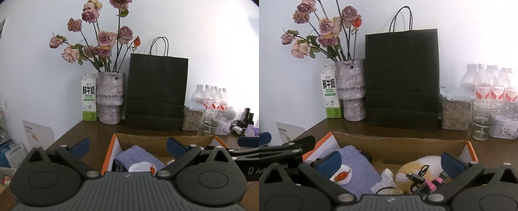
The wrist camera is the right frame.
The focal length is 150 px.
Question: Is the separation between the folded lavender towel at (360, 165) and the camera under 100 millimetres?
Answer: no

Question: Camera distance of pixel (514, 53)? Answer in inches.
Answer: 16.1 inches

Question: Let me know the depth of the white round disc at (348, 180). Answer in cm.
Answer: 25.1 centimetres

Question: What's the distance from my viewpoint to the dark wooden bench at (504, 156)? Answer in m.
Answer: 0.310 metres

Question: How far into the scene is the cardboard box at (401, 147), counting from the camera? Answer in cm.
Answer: 33.0 centimetres

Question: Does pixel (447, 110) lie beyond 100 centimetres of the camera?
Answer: no

